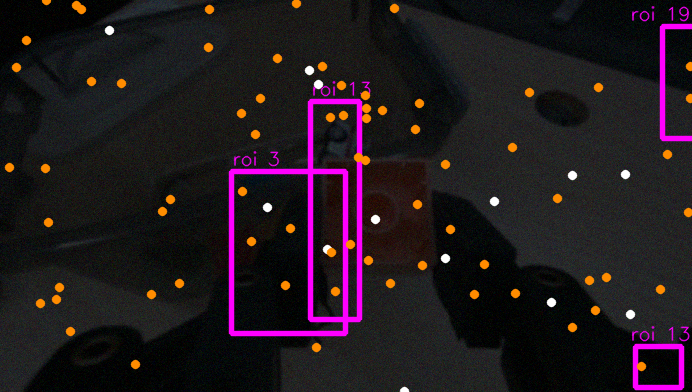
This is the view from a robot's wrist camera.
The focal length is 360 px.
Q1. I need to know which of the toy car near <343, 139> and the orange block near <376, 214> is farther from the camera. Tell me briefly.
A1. The toy car.

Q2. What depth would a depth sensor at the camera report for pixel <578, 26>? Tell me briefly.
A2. About 143.5 centimetres.

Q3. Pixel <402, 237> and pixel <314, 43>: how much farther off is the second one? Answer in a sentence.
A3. My estimate is 17.2 centimetres.

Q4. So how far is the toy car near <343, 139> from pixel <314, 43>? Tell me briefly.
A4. 7.6 centimetres

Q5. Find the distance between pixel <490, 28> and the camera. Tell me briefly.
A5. Roughly 145.2 centimetres from the viewpoint.

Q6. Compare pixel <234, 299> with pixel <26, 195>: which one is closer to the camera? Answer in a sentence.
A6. That would be pixel <234, 299>.

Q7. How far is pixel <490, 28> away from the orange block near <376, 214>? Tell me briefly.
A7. roughly 162.6 centimetres

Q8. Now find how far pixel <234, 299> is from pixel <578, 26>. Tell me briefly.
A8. roughly 182.4 centimetres

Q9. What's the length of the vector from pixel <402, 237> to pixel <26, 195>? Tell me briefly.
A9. ~20.8 centimetres

